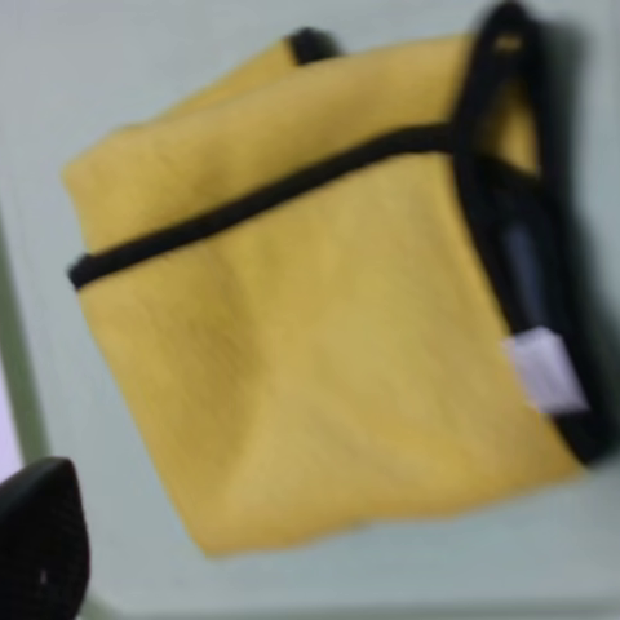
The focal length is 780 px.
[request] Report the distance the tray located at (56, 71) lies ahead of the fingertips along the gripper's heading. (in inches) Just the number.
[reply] 8.9
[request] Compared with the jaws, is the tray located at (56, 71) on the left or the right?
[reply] left
